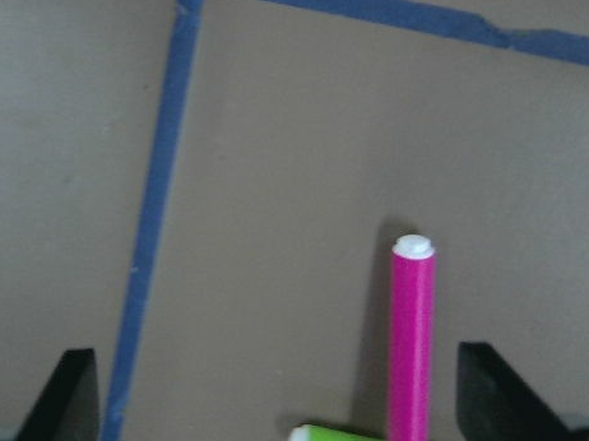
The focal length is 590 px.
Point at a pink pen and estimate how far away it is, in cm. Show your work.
Pixel: (412, 259)
Endpoints: (390, 342), (432, 343)
Size in pixels = √((432 - 390)² + (343 - 342)²) = 42 px
Real size ≈ 1.7 cm
Distance from the camera = focal length · real size / size in pixels = 590 · 1.7 / 42 = 23.9 cm
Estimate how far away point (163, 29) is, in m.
0.221
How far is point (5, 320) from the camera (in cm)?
26.9
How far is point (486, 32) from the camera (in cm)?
21.1
